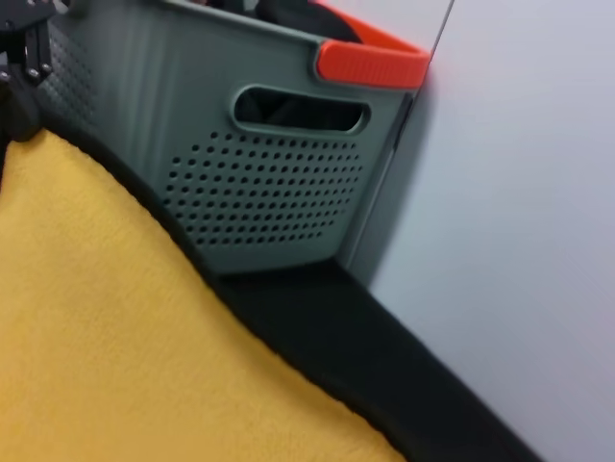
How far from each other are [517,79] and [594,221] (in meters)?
0.111

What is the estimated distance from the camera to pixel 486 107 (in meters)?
0.422

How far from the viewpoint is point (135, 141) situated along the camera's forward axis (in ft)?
1.183

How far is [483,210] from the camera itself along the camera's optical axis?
42.7cm

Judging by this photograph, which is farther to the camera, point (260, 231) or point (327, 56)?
point (260, 231)

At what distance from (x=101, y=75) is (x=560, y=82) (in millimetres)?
290

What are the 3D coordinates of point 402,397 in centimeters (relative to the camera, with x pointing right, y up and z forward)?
(6.1, -11.4, 40.2)

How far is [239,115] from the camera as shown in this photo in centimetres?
37.3

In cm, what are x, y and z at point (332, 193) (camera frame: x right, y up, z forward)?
(1.4, 3.1, 46.6)

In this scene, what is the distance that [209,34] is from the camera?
330mm

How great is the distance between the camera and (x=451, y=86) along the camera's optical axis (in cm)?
44.7

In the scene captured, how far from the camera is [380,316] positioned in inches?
19.14

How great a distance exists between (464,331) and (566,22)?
22.4 centimetres

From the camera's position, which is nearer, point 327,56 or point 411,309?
point 327,56

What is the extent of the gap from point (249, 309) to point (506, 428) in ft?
0.659

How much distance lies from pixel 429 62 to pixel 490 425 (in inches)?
10.69

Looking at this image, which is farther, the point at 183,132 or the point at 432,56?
the point at 432,56

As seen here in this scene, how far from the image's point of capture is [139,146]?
0.362 meters

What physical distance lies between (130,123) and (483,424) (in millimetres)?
309

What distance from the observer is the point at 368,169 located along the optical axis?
18.92 inches

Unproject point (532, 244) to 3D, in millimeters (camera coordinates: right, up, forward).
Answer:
(149, -8, 399)
